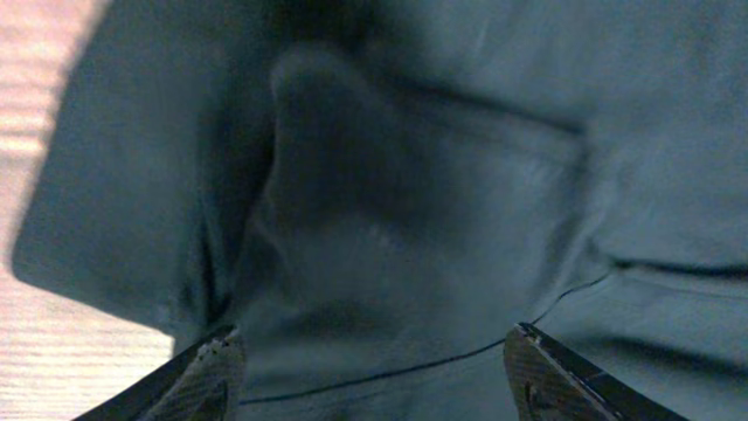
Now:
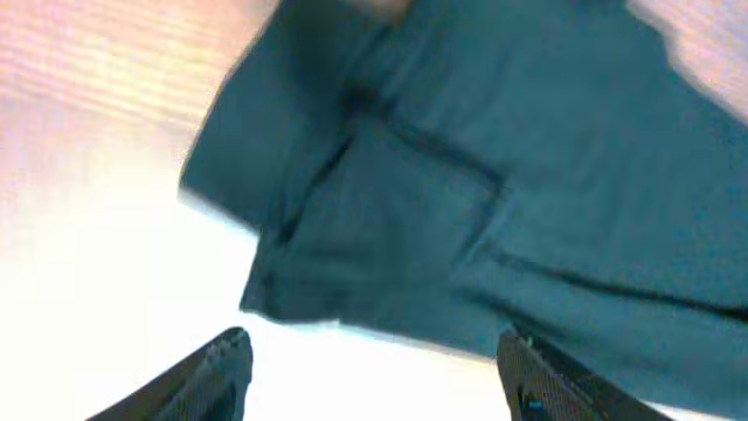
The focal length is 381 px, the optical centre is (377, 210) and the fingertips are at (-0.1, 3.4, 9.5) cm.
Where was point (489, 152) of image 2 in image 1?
[549, 89]
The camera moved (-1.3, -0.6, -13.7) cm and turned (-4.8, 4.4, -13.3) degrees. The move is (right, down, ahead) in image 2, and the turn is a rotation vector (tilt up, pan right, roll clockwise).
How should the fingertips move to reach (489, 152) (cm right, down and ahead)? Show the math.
In image 1: (549, 89)
Lens distortion: small
Corrected for the turn = (549, 89) rotated by (4.8, -4.4, 13.3) degrees = (545, 98)
Disparity in x = 545 - 489 = 56 px
Pixels from centre = 545 - 377 = 168 px
Depth = (focal length * move right - pixels from centre * move ahead) / disparity = (381 * (-1.3) - 168 * (-13.7)) / 56 = (-495.3 - (-2301.6)) / 56 = 1806.3 / 56 = 32.3 cm
Right of the camera = (x - centre x) * depth / focal length = (489 - 377) * 32.3 / 381 = 9.5 cm
Down from the camera = (y - centre y) * depth / focal length = (152 - 210) * 32.3 / 381 = -4.9 cm
Offset = (right, down, depth) - fingertips = (9.5, -4.9, 32.3) - (-0.1, 3.4, 9.5) = (9.6, -8.3, 22.8) cm
Between the fingers? no
